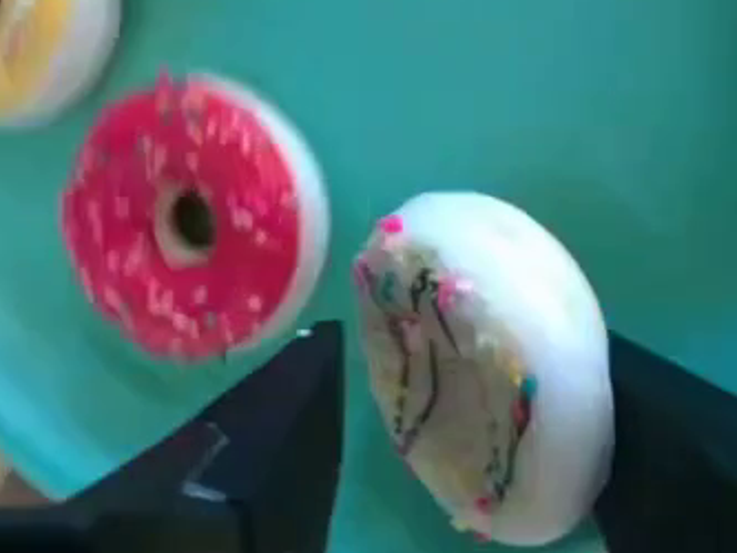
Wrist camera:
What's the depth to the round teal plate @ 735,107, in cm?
Roughly 10.2 centimeters.
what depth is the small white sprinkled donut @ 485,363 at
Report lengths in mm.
The small white sprinkled donut @ 485,363 sits about 85 millimeters away.
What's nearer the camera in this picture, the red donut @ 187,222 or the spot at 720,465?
Going with the spot at 720,465.
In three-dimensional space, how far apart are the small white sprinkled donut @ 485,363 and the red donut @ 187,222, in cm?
Around 6.7 centimeters.
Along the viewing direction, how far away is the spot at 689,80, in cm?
It's about 10.5 centimeters away.
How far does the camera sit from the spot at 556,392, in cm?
Maybe 8.0 centimeters.
